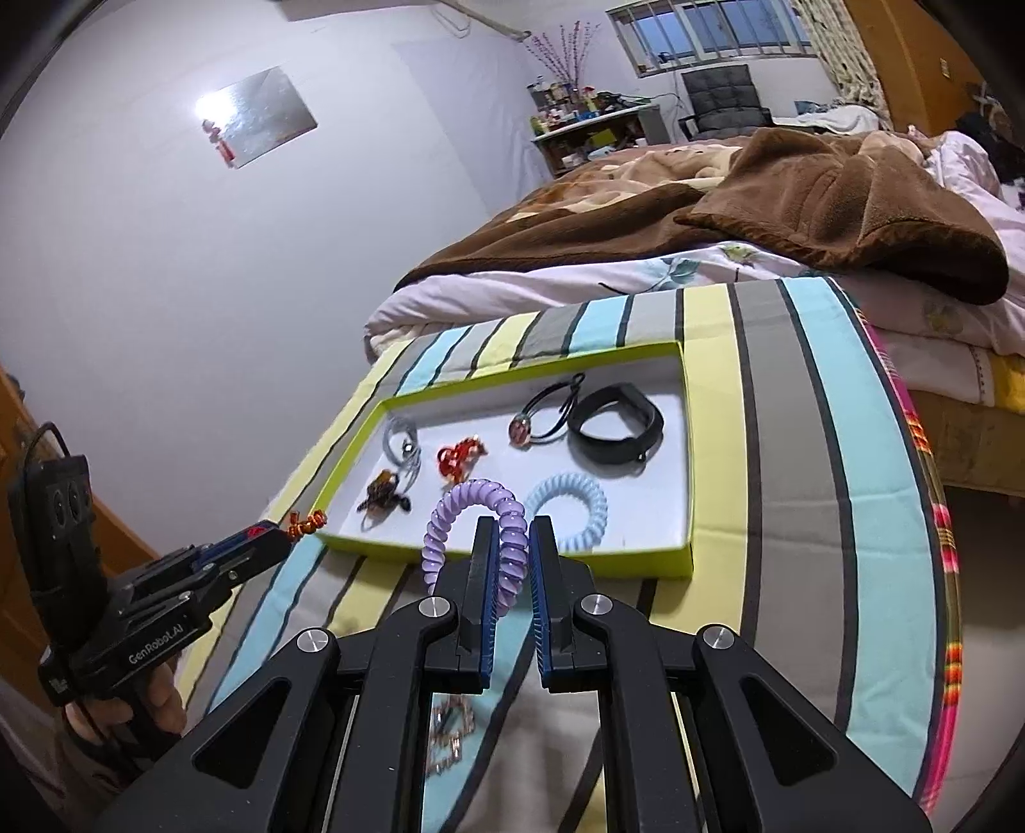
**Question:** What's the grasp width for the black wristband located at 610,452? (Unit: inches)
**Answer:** ~2.1 in

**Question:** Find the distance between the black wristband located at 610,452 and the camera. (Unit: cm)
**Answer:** ~22.6 cm

